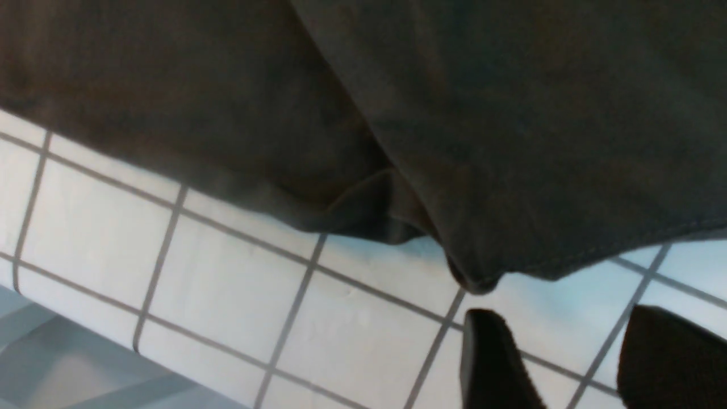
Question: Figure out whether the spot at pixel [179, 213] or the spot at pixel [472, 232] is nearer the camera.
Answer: spot at pixel [472, 232]

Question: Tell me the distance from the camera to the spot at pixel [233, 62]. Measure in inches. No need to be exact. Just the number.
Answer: 6

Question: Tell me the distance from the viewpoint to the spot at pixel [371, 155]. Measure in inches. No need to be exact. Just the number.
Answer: 6

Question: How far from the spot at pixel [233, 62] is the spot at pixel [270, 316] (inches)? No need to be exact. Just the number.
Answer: 3

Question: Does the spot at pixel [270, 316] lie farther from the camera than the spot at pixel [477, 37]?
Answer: yes

